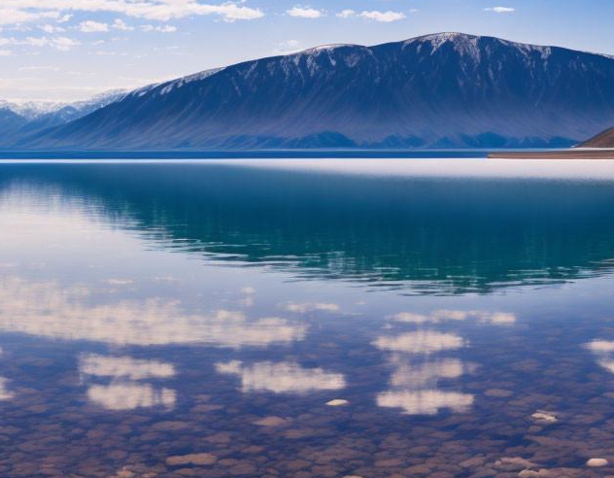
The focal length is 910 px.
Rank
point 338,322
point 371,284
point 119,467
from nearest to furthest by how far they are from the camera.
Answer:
point 119,467 → point 338,322 → point 371,284

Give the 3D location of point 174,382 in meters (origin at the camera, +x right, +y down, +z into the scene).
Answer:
(-2.47, 2.67, 16.96)

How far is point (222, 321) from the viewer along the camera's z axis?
23.2 metres

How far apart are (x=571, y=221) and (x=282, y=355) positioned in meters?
38.8

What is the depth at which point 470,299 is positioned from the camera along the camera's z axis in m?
26.8

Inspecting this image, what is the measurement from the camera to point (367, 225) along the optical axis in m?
51.5

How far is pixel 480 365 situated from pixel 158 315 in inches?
353

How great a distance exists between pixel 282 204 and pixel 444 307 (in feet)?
150

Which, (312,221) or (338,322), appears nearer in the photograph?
(338,322)

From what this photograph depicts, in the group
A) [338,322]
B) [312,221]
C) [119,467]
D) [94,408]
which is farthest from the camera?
[312,221]

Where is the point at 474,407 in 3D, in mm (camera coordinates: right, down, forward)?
(2757, 2789, 15600)

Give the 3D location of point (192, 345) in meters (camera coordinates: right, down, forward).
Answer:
(-2.54, 2.36, 20.26)

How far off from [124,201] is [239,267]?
4234 centimetres

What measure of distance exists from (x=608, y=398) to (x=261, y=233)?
31747 mm

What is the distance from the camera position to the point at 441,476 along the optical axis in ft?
40.5

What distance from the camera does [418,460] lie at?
510 inches

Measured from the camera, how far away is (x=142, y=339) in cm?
2077

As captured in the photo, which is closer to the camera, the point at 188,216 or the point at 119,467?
the point at 119,467

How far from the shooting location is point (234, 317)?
935 inches

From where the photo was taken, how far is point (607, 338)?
70.3 ft

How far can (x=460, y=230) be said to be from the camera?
4877cm

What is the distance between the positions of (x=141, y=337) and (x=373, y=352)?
5373mm

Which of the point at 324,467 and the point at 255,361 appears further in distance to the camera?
the point at 255,361
